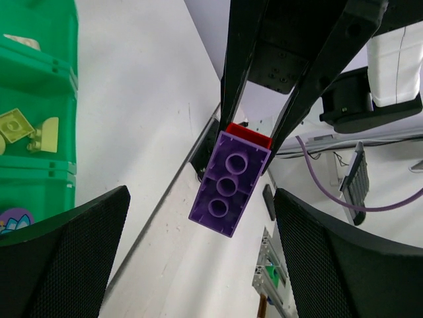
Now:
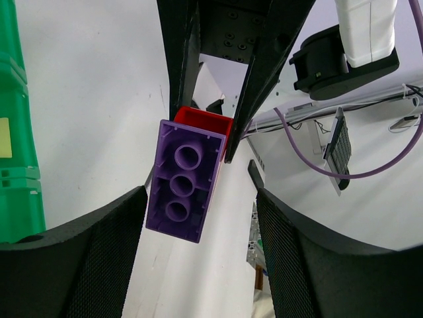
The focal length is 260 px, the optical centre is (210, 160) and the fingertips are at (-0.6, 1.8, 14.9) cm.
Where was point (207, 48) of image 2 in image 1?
[253, 77]
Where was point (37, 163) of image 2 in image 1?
[75, 160]
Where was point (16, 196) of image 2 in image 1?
[54, 187]
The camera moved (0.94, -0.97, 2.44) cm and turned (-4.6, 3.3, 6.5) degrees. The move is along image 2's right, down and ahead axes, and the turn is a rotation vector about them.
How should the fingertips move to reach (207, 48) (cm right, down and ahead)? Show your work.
In image 1: (253, 77)
Lens distortion: too large to triangulate
Depth ~ 18.7 cm
Right of the camera = (x - centre x) * depth / focal length = (207 - 210) * 18.7 / 260 = -0.2 cm
Down from the camera = (y - centre y) * depth / focal length = (48 - 160) * 18.7 / 260 = -8.1 cm
Offset = (right, down, depth) - fingertips = (-0.2, -8.1, 18.7) - (-0.6, 1.8, 14.9) = (0.4, -9.9, 3.8) cm
If I closed now, would that point be between the fingertips? no
